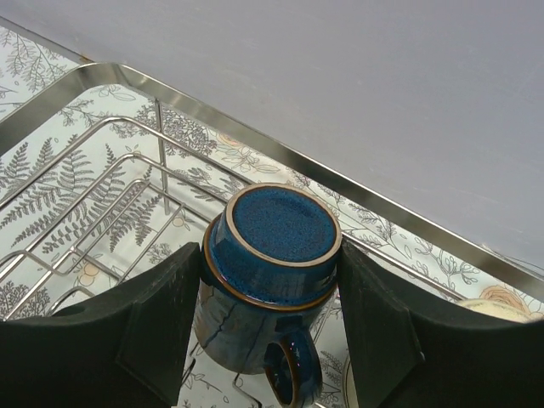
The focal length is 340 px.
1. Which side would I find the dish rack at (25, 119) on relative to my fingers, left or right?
left
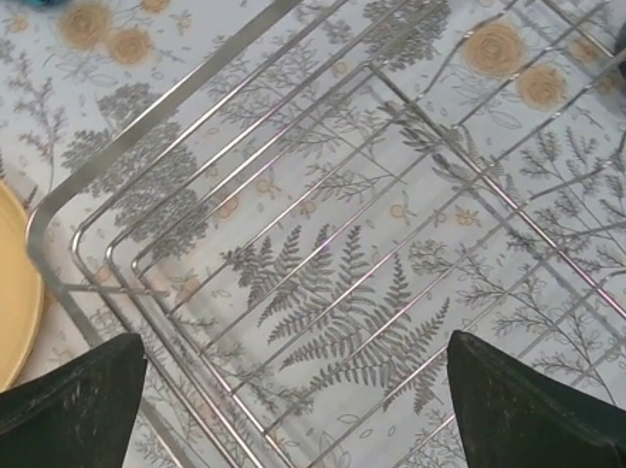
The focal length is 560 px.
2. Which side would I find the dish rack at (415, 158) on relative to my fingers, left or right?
right
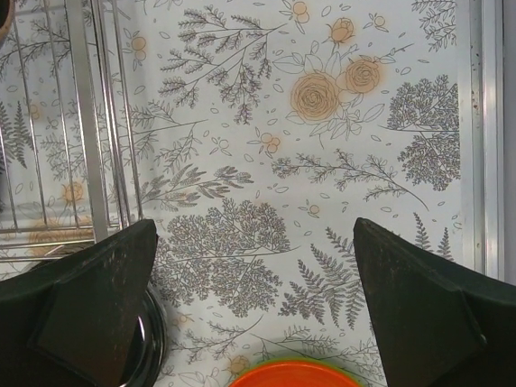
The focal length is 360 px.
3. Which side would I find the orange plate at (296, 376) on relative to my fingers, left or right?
right
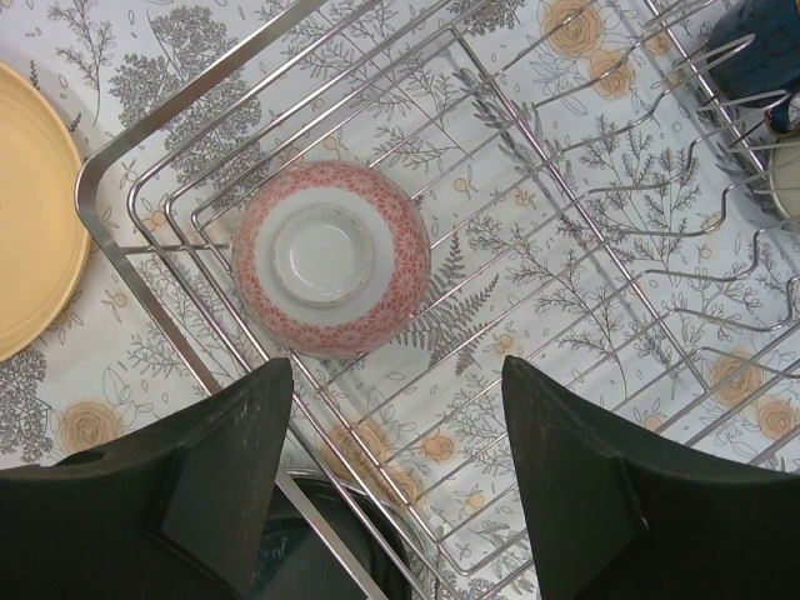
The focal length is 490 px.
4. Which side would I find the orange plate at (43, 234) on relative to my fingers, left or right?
left
